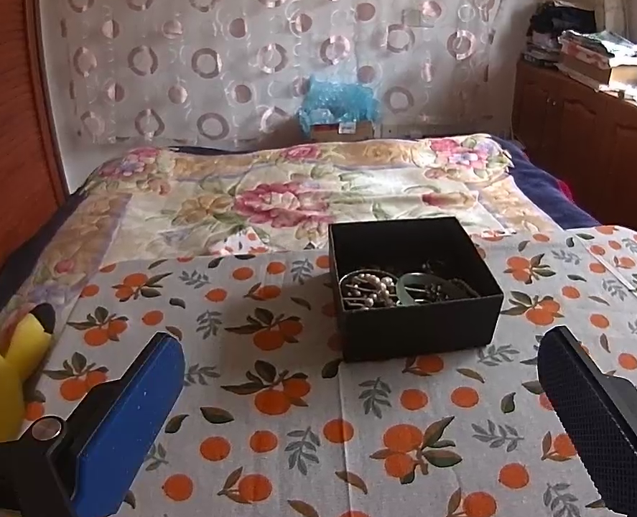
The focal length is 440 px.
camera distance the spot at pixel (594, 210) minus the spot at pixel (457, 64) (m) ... -0.37
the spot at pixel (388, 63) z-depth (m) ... 2.01
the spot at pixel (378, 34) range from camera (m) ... 1.93
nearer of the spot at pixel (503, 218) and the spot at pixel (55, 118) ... spot at pixel (503, 218)
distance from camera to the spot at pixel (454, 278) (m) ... 0.42
